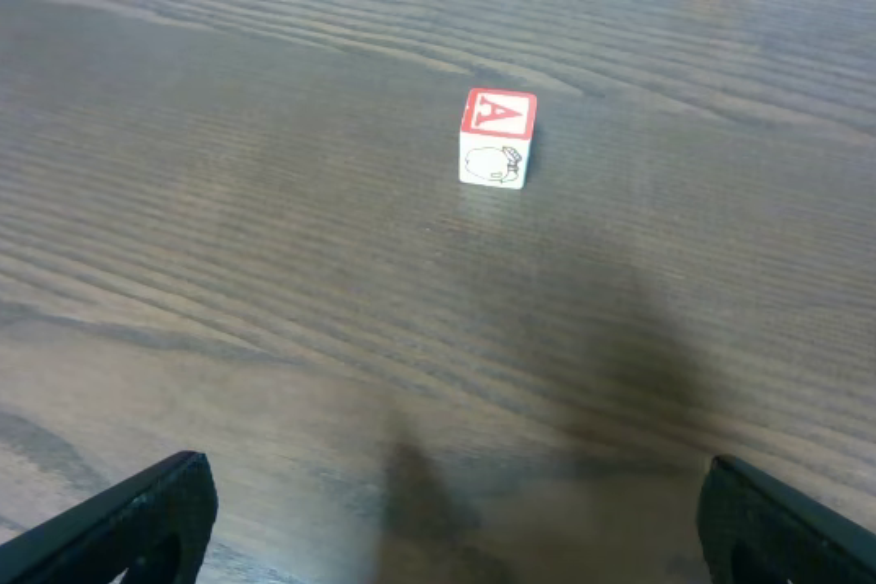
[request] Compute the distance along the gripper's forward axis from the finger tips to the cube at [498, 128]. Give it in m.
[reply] around 0.16 m
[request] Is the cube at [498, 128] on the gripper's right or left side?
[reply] right
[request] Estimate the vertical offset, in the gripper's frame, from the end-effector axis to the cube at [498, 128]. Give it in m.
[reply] 0.04 m up
